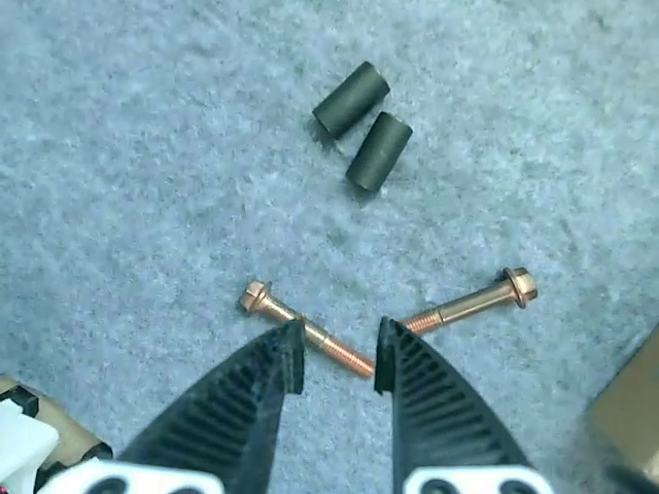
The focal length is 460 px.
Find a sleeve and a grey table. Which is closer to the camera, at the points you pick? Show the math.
Sleeve: at (350, 100), depth ≈ 20.9 cm
Grey table: at (125, 154), depth ≈ 23.3 cm
Depths: 20.9 < 23.3
Closer to the camera: sleeve
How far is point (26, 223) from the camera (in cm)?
23.9
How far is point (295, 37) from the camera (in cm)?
22.3
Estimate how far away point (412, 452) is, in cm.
8.2
